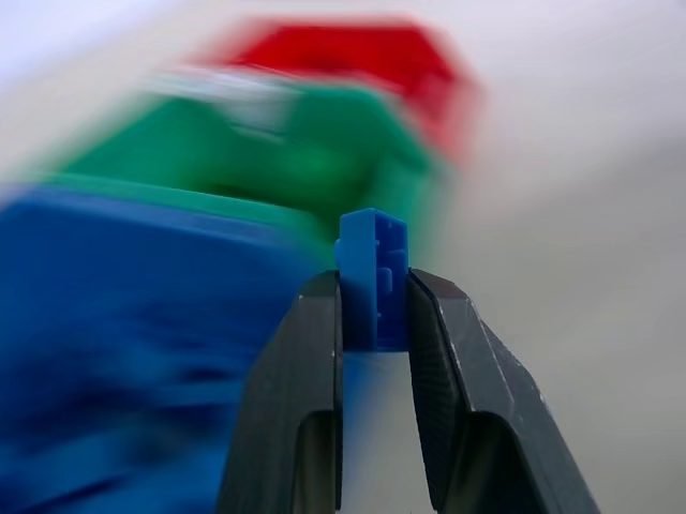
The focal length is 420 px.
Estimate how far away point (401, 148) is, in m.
0.217
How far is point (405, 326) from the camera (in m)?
0.089
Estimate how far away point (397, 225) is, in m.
0.095
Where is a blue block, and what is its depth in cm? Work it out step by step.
Position in the image: (372, 262)
Edge pixels: (371, 209), (371, 350)
Apparent size = 350 − 209 = 141 px
Real size ≈ 2.9 cm
Distance = focal length × real size / apparent size = 420 × 2.9 / 141 = 8.6 cm
